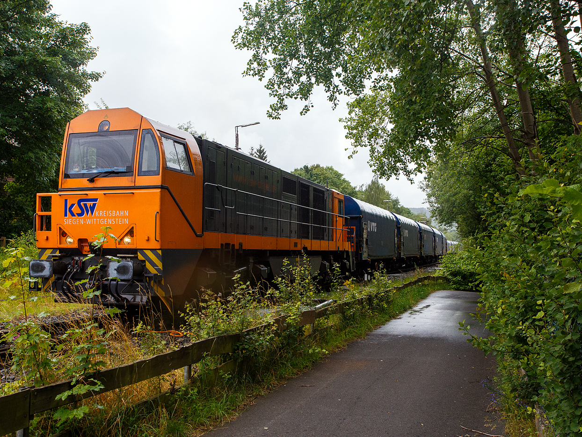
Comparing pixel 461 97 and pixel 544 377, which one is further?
pixel 461 97

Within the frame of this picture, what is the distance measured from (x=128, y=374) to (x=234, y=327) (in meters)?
1.76

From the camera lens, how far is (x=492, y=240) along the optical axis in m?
6.04

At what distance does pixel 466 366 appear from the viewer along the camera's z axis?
20.9ft

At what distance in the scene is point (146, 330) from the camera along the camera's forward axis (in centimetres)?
592

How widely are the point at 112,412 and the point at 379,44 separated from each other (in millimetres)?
8165

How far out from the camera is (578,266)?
7.32 ft

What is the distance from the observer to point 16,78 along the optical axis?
2119cm

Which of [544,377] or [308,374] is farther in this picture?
[308,374]

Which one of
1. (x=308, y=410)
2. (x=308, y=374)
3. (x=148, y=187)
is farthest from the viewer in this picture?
(x=148, y=187)

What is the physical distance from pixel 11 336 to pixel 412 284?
14.4 meters

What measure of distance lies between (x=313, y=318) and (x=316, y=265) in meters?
8.03

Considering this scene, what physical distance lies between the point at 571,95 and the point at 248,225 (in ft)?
22.8

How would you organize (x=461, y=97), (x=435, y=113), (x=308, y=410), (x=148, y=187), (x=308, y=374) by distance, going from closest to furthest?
(x=308, y=410)
(x=308, y=374)
(x=148, y=187)
(x=435, y=113)
(x=461, y=97)

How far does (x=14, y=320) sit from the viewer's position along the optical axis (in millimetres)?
7420

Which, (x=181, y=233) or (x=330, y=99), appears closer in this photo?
(x=181, y=233)

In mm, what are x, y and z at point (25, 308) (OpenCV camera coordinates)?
(-2033, 691, 3406)

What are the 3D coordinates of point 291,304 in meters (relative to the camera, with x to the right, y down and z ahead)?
(0.00, 1.29, 6.65)

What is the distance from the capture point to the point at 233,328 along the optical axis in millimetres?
5286

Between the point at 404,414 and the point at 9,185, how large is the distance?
28116mm

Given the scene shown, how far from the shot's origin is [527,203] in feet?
13.6

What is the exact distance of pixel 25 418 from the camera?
9.46 feet

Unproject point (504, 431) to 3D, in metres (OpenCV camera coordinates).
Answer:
(1.98, 1.97, 4.10)
